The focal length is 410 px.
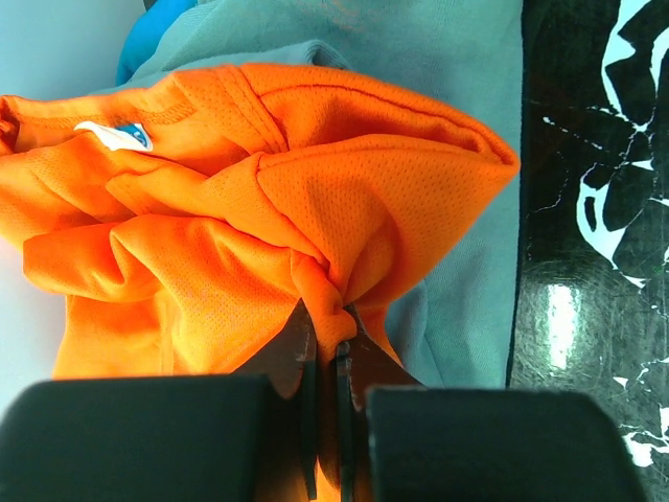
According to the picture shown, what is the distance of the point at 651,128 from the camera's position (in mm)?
111

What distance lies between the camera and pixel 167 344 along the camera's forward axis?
0.18 m

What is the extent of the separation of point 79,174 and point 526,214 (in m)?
0.18

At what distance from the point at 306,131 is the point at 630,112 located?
0.09m

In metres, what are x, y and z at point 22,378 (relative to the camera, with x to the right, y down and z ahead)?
(-0.182, 0.072, 0.234)

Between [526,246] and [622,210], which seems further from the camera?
[526,246]

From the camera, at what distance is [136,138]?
0.502 ft

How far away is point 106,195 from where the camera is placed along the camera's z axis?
0.582 feet

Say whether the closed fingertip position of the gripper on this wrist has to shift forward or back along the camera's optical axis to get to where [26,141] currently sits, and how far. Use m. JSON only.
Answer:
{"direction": "forward", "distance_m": 0.033}

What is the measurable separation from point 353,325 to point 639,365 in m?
0.10

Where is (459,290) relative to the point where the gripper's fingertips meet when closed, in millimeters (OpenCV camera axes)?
(47, -6, 1)

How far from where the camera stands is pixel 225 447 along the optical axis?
0.03 meters

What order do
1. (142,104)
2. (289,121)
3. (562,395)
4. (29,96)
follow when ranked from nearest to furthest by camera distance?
(562,395)
(289,121)
(142,104)
(29,96)

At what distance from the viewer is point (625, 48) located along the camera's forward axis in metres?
0.11

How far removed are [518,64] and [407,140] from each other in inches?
1.93

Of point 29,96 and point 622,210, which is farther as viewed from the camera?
point 29,96

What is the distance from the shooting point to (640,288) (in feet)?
0.42

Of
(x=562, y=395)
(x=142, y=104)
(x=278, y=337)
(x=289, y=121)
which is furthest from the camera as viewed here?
(x=142, y=104)

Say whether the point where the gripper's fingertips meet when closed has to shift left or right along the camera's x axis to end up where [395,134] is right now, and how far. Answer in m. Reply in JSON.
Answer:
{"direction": "right", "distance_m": 0.019}

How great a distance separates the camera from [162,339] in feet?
0.59

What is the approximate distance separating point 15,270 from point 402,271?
0.736 ft

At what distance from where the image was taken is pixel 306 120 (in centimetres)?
12.1

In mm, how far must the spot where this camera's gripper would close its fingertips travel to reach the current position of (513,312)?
70

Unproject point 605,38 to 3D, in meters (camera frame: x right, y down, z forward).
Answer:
(0.073, -0.059, 0.109)

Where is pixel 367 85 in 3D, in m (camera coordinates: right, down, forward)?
(0.009, -0.047, 0.113)
